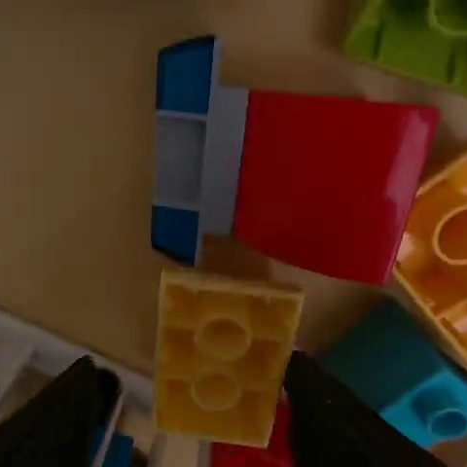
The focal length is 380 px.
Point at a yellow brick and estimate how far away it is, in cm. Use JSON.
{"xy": [227, 365], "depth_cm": 9.3}
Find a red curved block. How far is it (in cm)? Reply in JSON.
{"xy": [329, 179], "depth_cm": 7.3}
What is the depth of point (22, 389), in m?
0.12
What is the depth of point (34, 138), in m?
0.10
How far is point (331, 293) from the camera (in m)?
0.11
